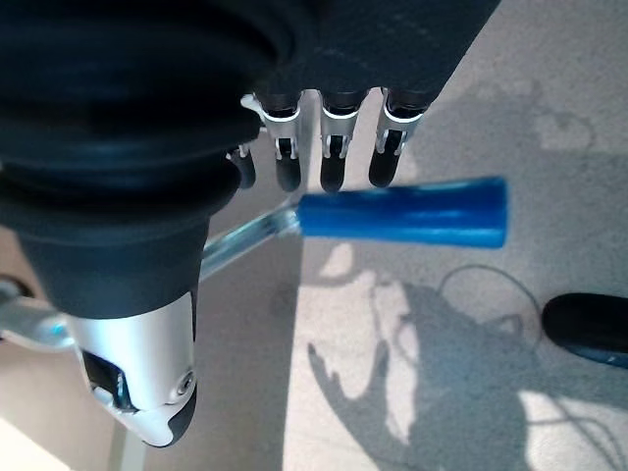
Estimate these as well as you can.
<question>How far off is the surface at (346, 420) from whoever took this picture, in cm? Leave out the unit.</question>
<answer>44.8</answer>
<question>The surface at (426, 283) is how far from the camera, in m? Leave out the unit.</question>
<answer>0.439</answer>
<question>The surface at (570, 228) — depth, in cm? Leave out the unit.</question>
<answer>38.0</answer>
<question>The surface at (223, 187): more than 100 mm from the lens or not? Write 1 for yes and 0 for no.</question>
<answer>0</answer>
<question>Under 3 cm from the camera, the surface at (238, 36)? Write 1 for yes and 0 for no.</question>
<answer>0</answer>
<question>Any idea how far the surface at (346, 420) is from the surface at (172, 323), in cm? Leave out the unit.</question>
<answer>43.9</answer>
